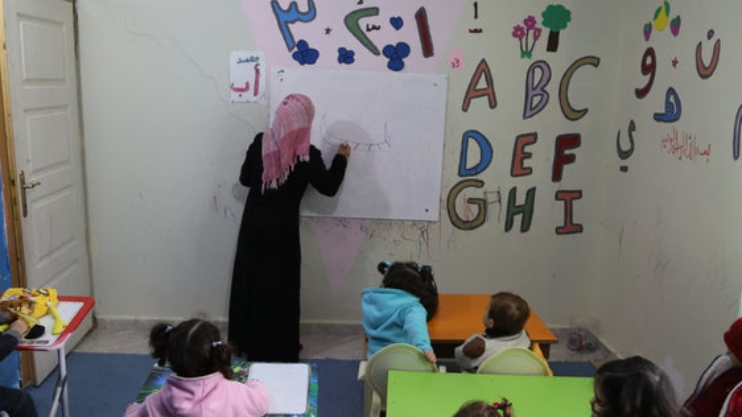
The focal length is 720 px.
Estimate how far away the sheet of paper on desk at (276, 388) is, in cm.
237.9
